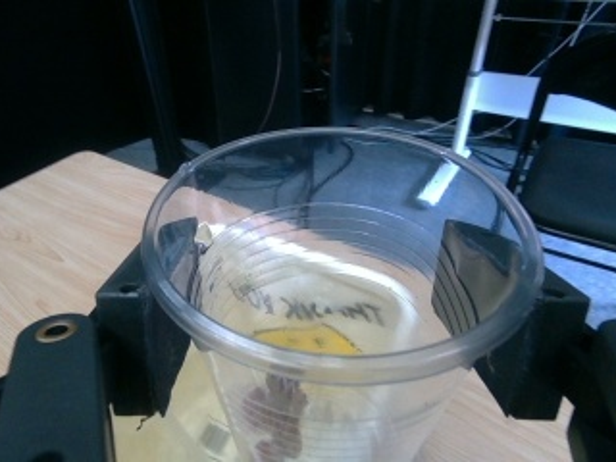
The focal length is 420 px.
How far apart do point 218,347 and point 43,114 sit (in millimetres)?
1430

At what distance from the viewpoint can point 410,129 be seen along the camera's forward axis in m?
2.053

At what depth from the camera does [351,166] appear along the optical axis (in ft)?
0.461

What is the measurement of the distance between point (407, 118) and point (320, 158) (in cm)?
211.4

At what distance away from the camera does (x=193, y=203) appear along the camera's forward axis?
0.105 meters

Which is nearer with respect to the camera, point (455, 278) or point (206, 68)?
point (455, 278)

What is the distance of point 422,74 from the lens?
1.956m

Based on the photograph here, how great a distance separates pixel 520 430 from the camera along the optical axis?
0.314 meters

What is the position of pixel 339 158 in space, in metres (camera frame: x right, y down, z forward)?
(0.010, -0.024, 0.140)

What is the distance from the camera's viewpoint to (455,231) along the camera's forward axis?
114mm

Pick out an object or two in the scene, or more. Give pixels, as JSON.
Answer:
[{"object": "clear plastic cup", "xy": [322, 360]}]

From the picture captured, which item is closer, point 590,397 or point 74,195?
point 590,397

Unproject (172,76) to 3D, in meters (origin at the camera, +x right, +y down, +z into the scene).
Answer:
(-0.493, -0.563, 1.482)

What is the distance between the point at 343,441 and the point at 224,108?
1.520 metres

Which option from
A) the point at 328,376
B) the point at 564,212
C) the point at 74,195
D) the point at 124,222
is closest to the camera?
the point at 328,376

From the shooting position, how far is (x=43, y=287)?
43.6 cm

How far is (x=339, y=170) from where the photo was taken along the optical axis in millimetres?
142

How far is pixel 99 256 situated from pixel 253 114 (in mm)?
1149
